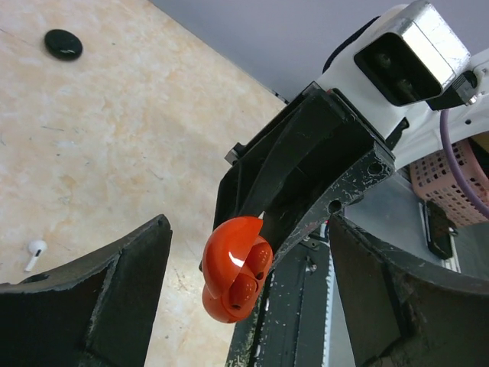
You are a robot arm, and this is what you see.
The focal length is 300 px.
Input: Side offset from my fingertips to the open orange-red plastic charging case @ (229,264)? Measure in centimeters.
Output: Left: 0.9 cm
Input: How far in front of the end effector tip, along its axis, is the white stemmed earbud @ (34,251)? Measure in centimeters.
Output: Roughly 6.2 cm
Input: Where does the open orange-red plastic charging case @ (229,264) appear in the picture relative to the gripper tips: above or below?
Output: Below
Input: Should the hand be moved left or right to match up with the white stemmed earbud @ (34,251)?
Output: Left
